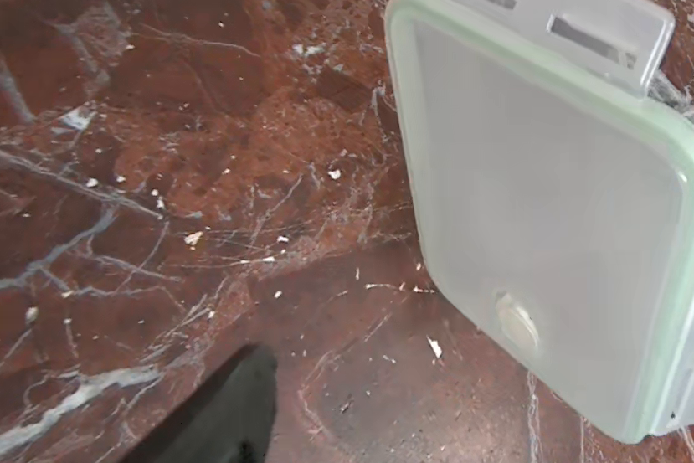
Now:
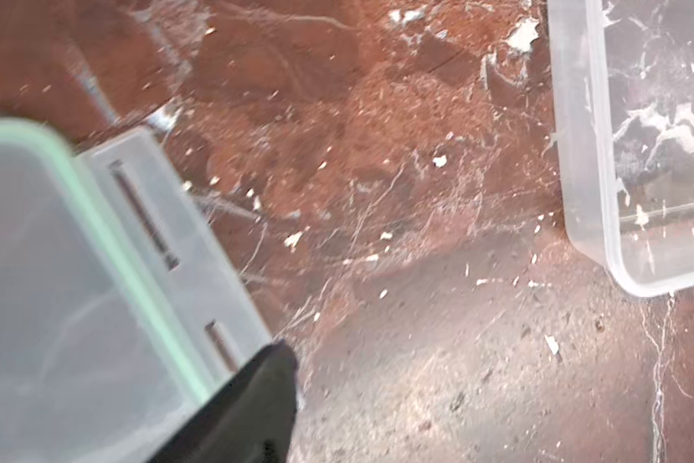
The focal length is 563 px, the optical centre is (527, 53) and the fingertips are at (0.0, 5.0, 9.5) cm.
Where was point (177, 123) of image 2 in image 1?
[90, 124]
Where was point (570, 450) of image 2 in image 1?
[453, 455]
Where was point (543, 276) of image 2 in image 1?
[426, 283]
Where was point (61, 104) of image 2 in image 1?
out of view
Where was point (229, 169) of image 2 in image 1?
[136, 169]
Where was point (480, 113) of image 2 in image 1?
[371, 135]
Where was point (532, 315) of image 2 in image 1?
[417, 319]
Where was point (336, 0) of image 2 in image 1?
[248, 32]
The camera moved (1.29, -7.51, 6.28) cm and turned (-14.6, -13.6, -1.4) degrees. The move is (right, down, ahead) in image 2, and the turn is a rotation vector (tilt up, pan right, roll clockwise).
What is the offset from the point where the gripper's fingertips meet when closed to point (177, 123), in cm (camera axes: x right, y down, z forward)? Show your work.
Match in image 1: (90, 124)
Lens distortion: small
Corrected for the turn = (90, 124) rotated by (14.6, 13.6, 1.4) degrees = (273, -29)
Shift in y = -29 − 123 = -152 px
Pixels from centre = -29 − 53 = -82 px
Depth = (focal length × move down − pixels from centre × move ahead) / shift = (563 × (-7.51) − (-82) × 6.28) / (-152) = (-4228.13 − (-514.96)) / (-152) = -3713.17 / (-152) = 24.4 cm
Right of the camera ≈ -15.2 cm
Down from the camera ≈ 2.9 cm
From the fingertips = (right, down, depth) − fingertips = (-15.2, 2.9, 24.4) − (0.0, 5.0, 9.5) = (-15.2, -2.1, 14.9) cm
Between the fingers? no
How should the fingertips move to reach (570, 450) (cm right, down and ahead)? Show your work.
Match in image 1: (453, 455)
Lens distortion: small
Corrected for the turn = (453, 455) rotated by (14.6, 13.6, 1.4) degrees = (582, 267)
Shift in y = 267 − 450 = -183 px
Pixels from centre = 267 − 53 = 214 px
Depth = (focal length × move down − pixels from centre × move ahead) / shift = (563 × (-7.51) − 214 × 6.28) / (-183) = (-4228.13 − 1343.92) / (-183) = -5572.05 / (-183) = 30.4 cm
Right of the camera ≈ 2.3 cm
Down from the camera ≈ 20.1 cm
From the fingertips = (right, down, depth) − fingertips = (2.3, 20.1, 30.4) − (0.0, 5.0, 9.5) = (2.3, 15.1, 20.9) cm
Between the fingers? no
